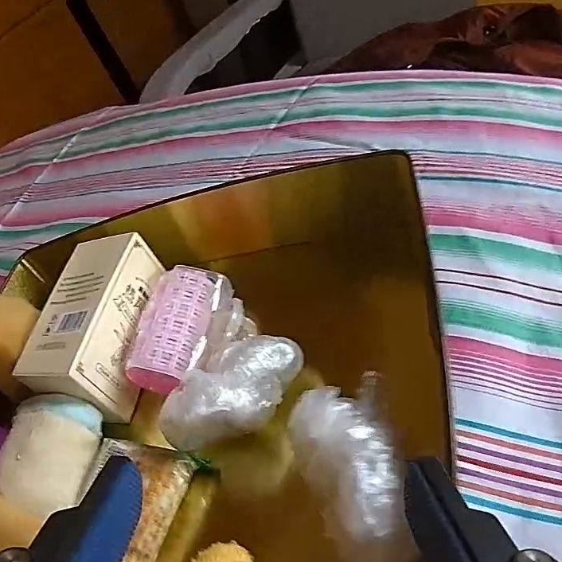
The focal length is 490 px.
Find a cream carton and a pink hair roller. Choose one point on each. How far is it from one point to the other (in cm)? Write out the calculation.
Cream carton: pixel (88, 325), depth ≈ 23.4 cm
Pink hair roller: pixel (176, 325), depth ≈ 24.0 cm
Offset in the image plane ≈ 4.5 cm
Depth offset = 24.0 − 23.4 = 0.6 cm
Total distance = √(offset in the image plane² + depth offset²) = √(4.5² + 0.6²) = 4.5 cm
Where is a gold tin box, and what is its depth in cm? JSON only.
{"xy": [347, 222], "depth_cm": 26.3}
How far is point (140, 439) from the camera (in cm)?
24.6
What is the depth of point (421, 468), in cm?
10.5
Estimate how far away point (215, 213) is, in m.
0.278
